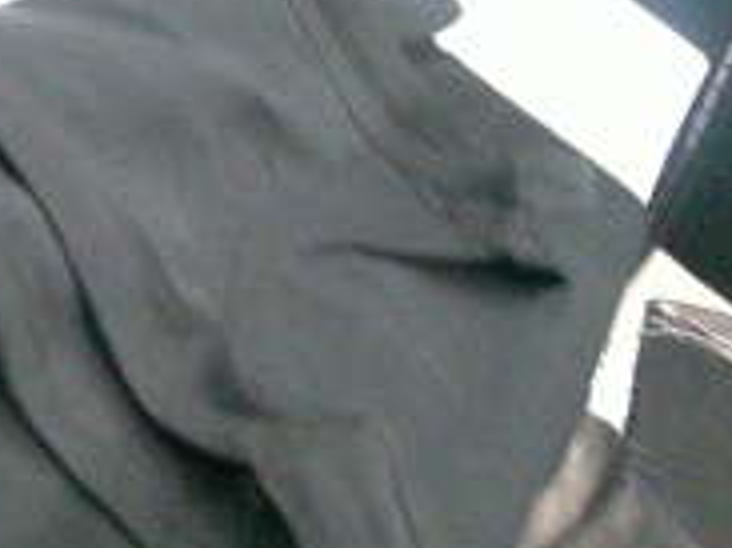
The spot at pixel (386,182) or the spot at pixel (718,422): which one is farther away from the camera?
the spot at pixel (386,182)
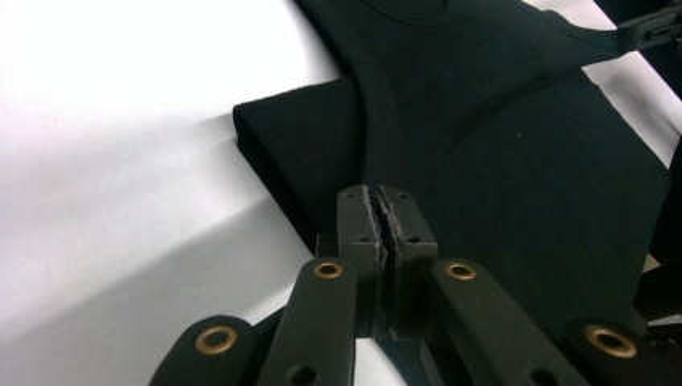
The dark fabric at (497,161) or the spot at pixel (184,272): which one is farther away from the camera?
the dark fabric at (497,161)
